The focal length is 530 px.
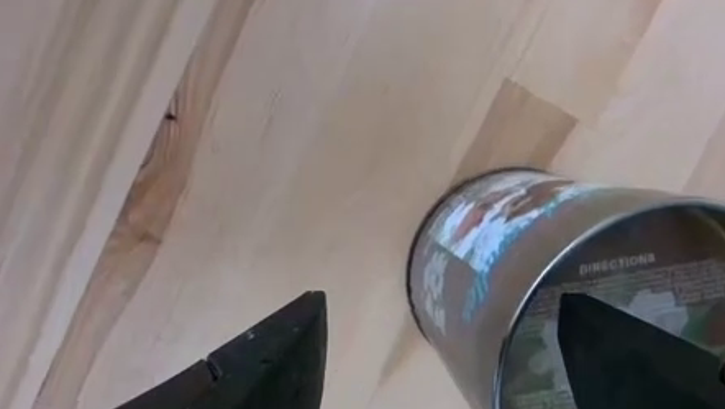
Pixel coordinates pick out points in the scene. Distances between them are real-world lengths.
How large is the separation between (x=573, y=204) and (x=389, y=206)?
0.259 feet

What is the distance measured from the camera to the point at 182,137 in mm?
174

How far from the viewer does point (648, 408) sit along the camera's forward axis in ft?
0.23

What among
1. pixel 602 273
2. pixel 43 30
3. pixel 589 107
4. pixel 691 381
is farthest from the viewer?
pixel 589 107

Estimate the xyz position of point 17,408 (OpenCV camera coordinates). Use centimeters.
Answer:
(-11.5, 6.8, 18.0)

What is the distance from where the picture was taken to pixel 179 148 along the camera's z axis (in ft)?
0.57

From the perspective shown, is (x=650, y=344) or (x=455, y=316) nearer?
(x=650, y=344)

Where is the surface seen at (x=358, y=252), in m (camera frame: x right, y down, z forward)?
(-0.001, 0.017, 0.185)

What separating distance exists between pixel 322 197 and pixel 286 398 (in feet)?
0.35

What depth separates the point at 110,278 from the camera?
17.8 centimetres

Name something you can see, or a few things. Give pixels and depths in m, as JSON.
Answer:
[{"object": "grey metal tin", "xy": [522, 257], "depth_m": 0.109}]

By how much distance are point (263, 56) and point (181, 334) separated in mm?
96

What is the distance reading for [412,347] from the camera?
19.2 cm

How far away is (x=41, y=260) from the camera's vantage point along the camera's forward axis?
17.5 centimetres

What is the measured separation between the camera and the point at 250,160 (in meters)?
0.18

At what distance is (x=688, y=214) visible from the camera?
10.8 cm

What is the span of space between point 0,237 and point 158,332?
5.6 cm

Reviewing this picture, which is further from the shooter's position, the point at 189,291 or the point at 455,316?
the point at 189,291
